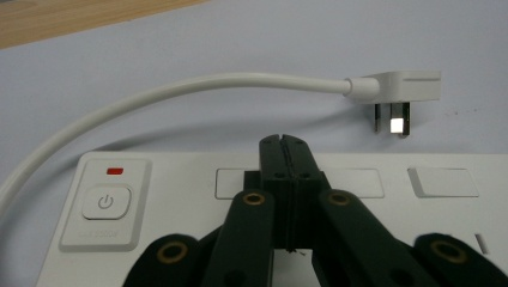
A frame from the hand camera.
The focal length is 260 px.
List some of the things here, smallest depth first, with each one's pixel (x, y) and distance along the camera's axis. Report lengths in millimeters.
white power strip: [118, 203], 104 mm
white power plug: [398, 89], 133 mm

